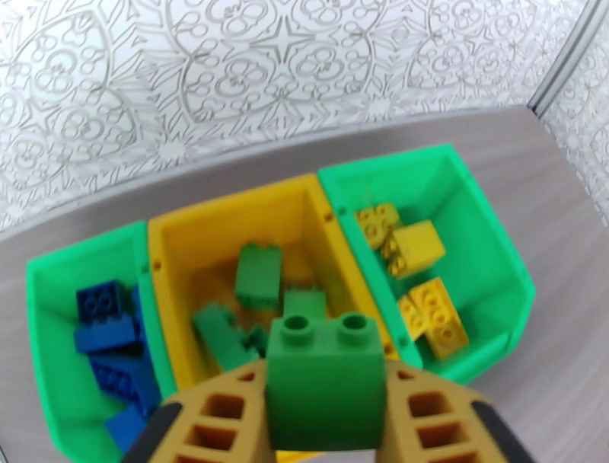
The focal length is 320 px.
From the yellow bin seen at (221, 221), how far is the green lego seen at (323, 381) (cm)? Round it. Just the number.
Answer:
16
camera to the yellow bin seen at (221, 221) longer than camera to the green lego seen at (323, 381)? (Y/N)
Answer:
Y
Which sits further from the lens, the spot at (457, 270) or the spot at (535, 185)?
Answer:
spot at (535, 185)
